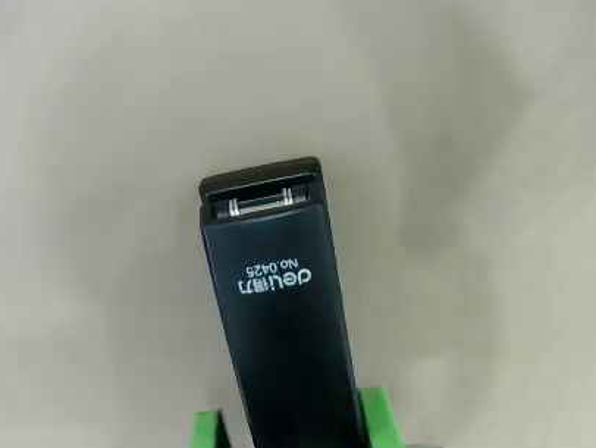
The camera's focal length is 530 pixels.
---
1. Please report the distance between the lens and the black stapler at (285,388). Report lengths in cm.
Around 11.8 cm.
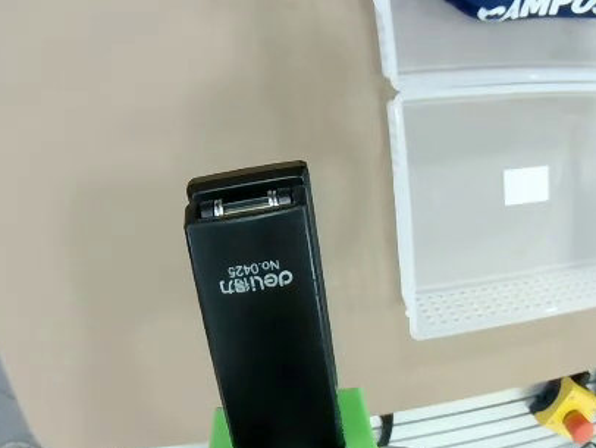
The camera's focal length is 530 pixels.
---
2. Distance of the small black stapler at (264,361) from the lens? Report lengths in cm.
Depth: 11.5 cm.
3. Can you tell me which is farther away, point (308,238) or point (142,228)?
Point (142,228) is deeper.
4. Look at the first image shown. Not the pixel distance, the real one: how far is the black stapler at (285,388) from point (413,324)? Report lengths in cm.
Approximately 6.5 cm.
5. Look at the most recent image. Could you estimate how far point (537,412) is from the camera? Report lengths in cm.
About 70.4 cm.
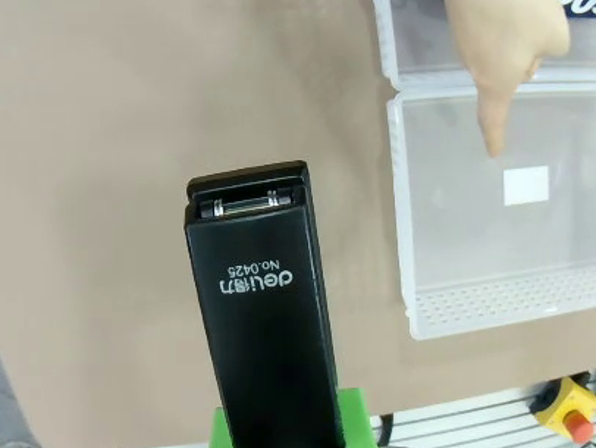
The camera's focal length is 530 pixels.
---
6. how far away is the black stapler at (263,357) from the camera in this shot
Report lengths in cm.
Maybe 11.5 cm.
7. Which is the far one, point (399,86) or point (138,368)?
Farther: point (138,368)
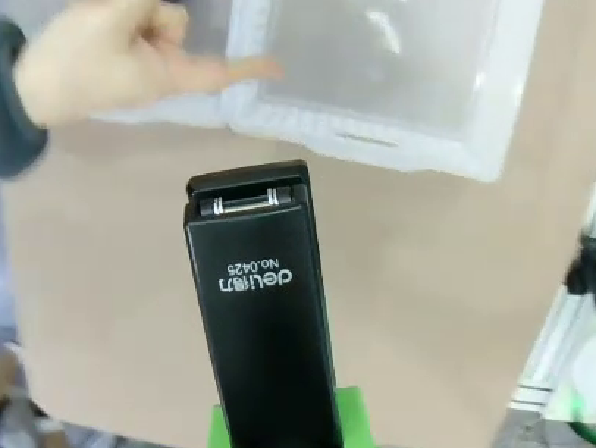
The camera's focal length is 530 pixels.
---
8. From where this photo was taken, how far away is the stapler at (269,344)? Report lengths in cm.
Approximately 11.5 cm.
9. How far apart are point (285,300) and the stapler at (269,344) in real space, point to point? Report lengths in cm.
Estimated: 1.1 cm.
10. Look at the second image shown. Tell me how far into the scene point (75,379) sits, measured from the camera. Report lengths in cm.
About 52.3 cm from the camera.
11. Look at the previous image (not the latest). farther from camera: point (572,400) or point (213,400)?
Point (572,400).
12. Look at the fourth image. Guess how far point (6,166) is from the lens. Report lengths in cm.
Maybe 26.7 cm.
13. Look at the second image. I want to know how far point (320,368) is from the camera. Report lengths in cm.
Close to 11.5 cm.
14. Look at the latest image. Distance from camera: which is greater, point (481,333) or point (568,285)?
Farther: point (568,285)
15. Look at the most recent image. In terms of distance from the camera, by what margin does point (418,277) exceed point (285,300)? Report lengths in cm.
40.7 cm farther.
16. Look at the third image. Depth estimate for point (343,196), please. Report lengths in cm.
I'd estimate 49.2 cm.
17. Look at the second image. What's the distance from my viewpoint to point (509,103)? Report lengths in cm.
Roughly 47.6 cm from the viewpoint.
